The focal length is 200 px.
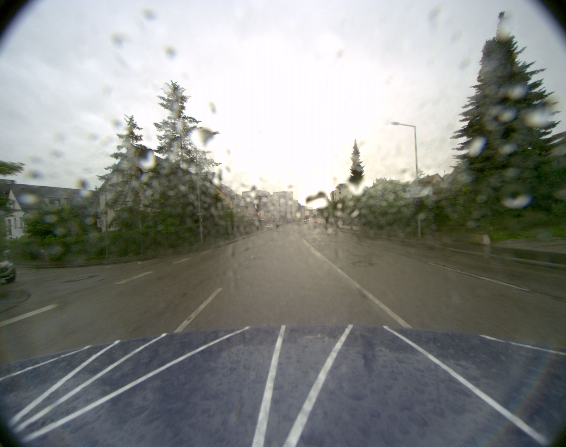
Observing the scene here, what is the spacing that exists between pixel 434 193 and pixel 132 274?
1841 cm

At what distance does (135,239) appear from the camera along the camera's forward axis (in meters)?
13.6

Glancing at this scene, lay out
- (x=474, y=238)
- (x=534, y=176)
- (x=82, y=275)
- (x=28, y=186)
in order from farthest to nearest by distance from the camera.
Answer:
(x=28, y=186), (x=534, y=176), (x=474, y=238), (x=82, y=275)

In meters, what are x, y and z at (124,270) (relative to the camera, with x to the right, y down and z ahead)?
(-7.56, 2.13, 9.41)

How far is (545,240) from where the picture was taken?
31.8 feet

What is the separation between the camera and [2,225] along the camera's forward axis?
5.67 m

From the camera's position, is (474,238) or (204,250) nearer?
(474,238)

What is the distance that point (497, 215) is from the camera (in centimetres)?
1542

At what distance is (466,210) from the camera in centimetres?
1754

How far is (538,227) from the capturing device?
37.2 feet

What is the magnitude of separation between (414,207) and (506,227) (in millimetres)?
5199

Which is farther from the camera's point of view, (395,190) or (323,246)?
(395,190)

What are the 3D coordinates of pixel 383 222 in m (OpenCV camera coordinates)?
(10.27, -0.38, 20.56)

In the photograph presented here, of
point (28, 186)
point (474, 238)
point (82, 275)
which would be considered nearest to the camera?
point (82, 275)

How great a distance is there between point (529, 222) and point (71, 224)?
3329 centimetres

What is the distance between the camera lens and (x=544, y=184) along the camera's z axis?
1333 cm

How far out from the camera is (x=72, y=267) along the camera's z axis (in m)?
13.9

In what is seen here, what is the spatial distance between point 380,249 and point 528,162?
14.5 m

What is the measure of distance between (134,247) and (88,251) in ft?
17.7

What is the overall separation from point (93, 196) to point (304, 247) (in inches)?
1080

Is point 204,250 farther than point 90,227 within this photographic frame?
No

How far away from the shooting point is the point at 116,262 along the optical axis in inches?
584

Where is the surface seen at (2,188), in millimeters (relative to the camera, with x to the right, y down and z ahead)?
(-7697, -1023, 5425)
